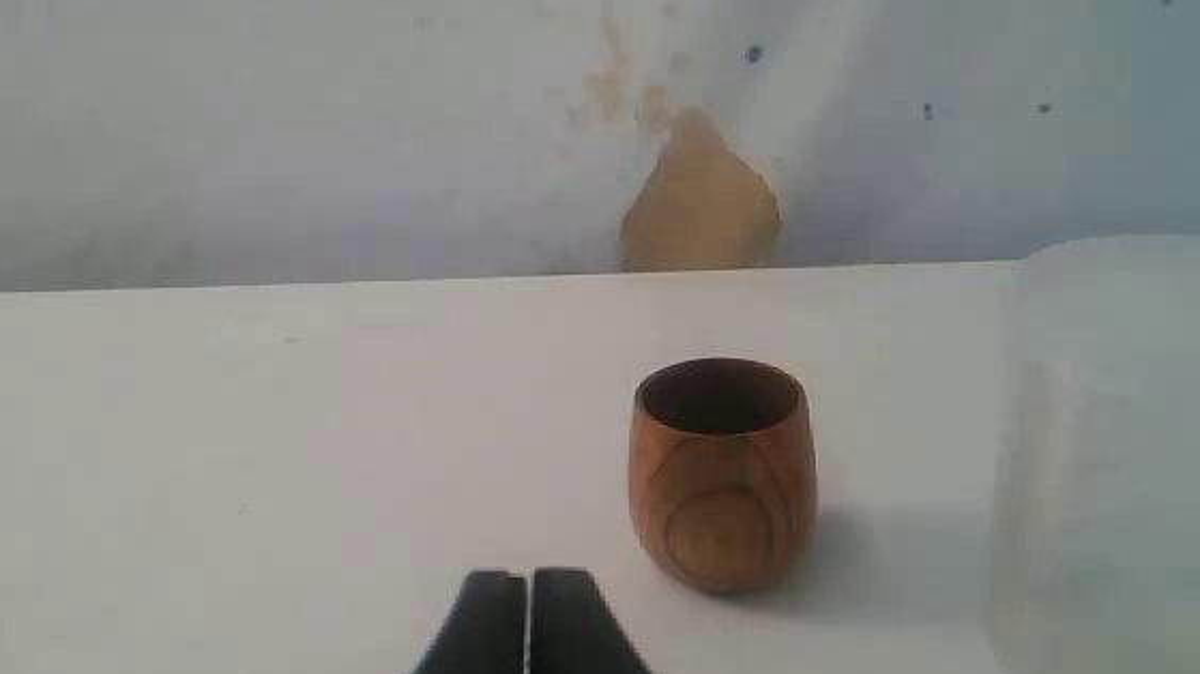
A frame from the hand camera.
(1) With pixel x growing to the right, is the x of the frosted cup seen at column 1098, row 486 minus the x of the small brown wooden cup seen at column 720, row 449 negative or positive?
Solution: positive
(2) Which direction, right or left, would you tug the frosted cup seen at column 1098, row 486 to get it nearer the middle of the image?
Solution: left
